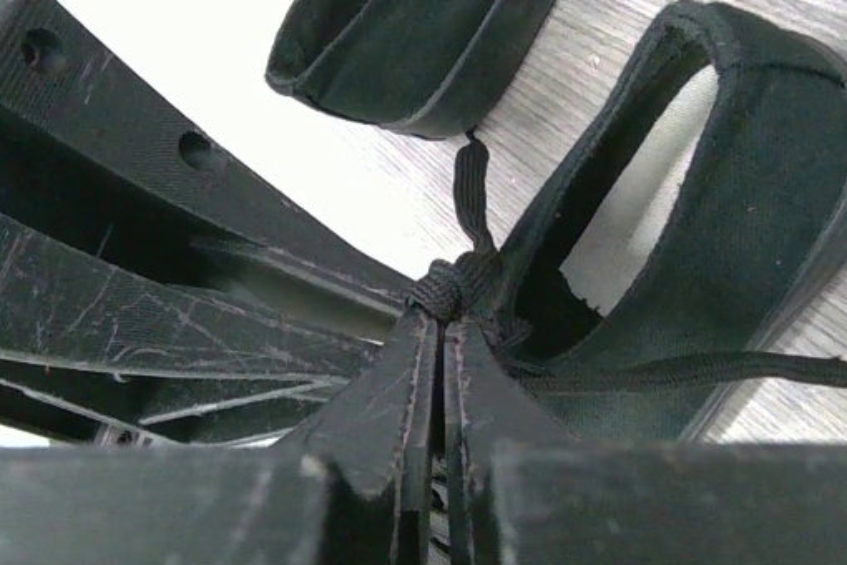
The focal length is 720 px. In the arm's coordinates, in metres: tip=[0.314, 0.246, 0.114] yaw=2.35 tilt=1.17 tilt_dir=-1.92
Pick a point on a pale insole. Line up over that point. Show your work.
Pale insole: pixel (600, 268)
Where the gripper would land: (678, 320)
Offset right in the image ≈ -0.016 m
Offset up in the image ≈ 0.016 m
Image right, in the arm's axes = (cos(yaw), sin(yaw)) = (cos(2.35), sin(2.35)) = (-0.703, 0.711)
Image up, in the arm's axes = (-sin(yaw), cos(yaw)) = (-0.711, -0.703)
Move = offset right × image right + offset up × image up = -0.016 × (-0.703, 0.711) + 0.016 × (-0.711, -0.703) = (0.000, -0.023) m
New position = tip + move = (0.314, 0.246) + (0.000, -0.023) = (0.314, 0.223) m
Length of the move = √(0.000² + (-0.023)²) = 0.023 m
Already lined up (within 0.02 m)? 0.023 ≥ 0.02, so no
